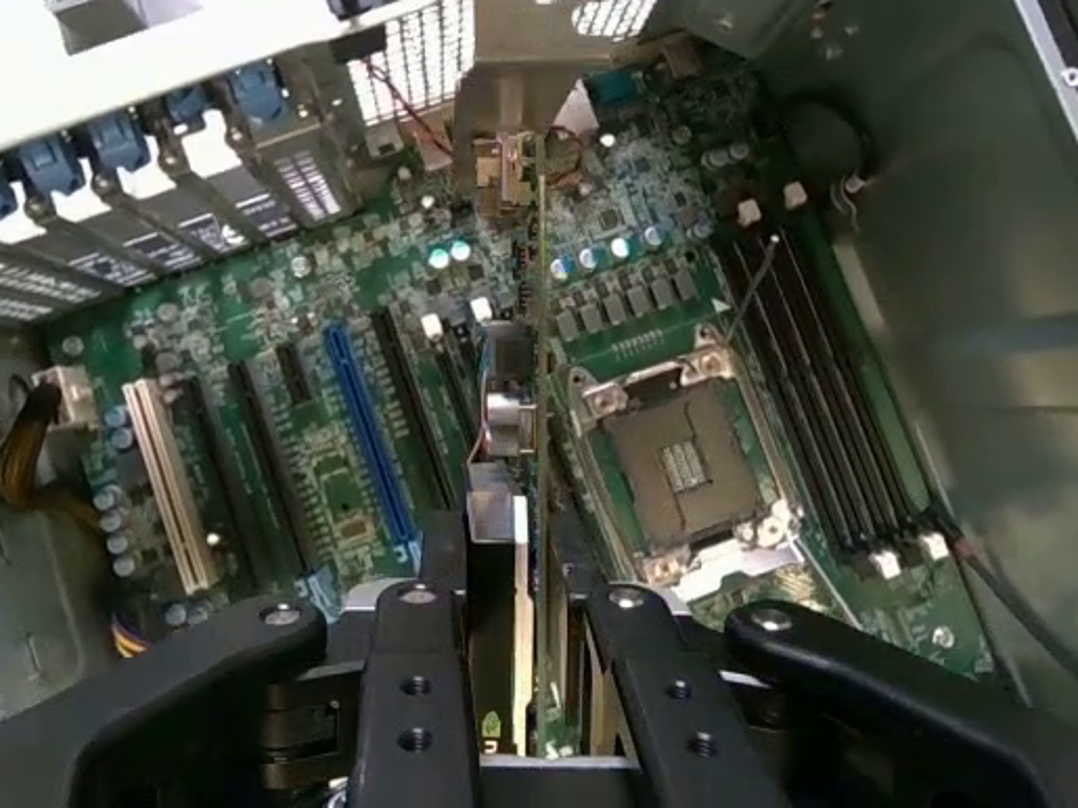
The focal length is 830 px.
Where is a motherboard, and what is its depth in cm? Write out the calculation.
Pixel: (289, 405)
Edges: (137, 624), (869, 345)
Size in pixels = √((869 - 137)² + (624 - 345)²) = 783 px
Real size ≈ 31.4 cm
Distance from the camera = focal length · real size / size in pixels = 830 · 31.4 / 783 = 33.3 cm
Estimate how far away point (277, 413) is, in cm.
33.9
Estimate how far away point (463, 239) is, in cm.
34.6
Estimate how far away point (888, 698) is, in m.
0.086
